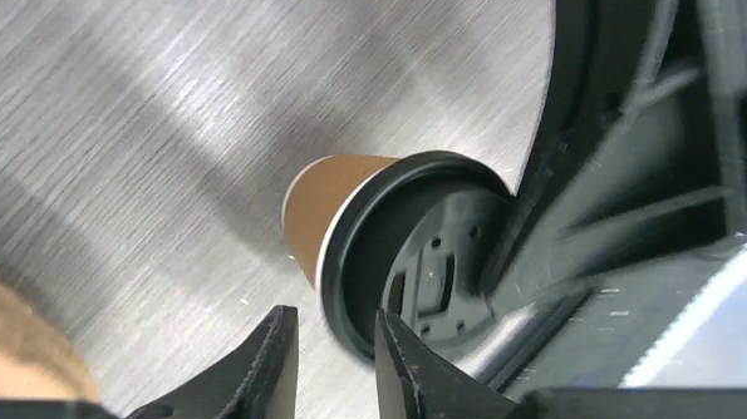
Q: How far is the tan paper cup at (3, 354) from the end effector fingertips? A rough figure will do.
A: Distance is 0.11 metres.
